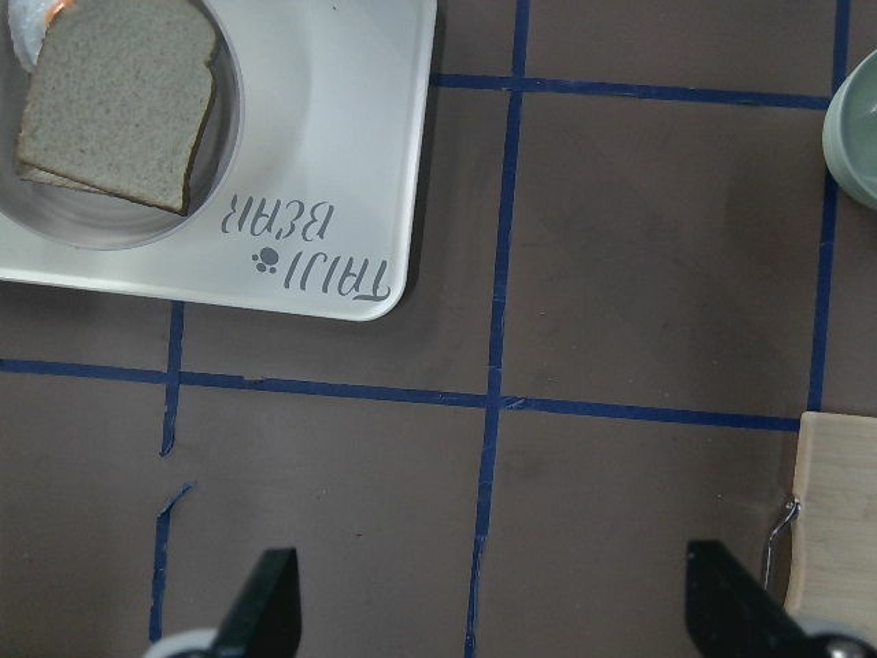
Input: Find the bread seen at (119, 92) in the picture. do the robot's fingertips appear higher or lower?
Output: lower
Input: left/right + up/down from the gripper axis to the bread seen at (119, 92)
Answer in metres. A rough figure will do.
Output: left 0.22, up 0.19
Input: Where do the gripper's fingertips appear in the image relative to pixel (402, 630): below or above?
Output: above
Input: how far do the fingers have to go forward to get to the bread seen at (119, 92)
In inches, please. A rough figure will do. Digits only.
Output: 11
